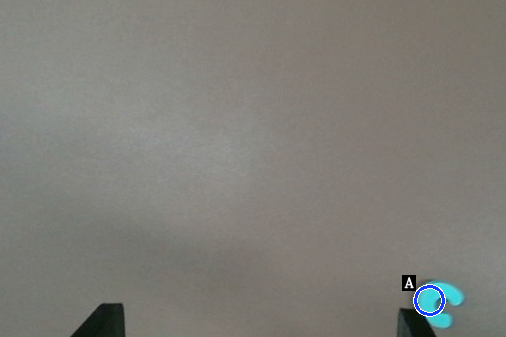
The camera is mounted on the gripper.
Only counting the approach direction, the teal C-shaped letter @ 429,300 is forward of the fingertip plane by 10.2 centimetres.
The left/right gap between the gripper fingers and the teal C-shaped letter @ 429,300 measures 9.0 centimetres to the right.
